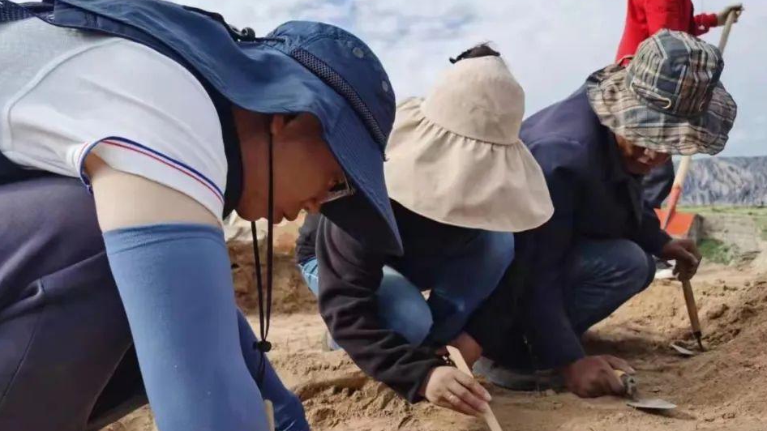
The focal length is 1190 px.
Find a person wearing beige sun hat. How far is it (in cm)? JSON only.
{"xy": [439, 233], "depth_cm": 229.5}
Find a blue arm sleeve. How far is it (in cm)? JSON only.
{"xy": [194, 355], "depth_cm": 132.3}
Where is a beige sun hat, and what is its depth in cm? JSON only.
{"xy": [467, 152], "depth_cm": 211.5}
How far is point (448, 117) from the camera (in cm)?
213.9
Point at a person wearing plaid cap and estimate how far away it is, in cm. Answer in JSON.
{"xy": [600, 211], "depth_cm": 255.1}
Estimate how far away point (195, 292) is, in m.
1.32
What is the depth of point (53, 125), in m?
1.35
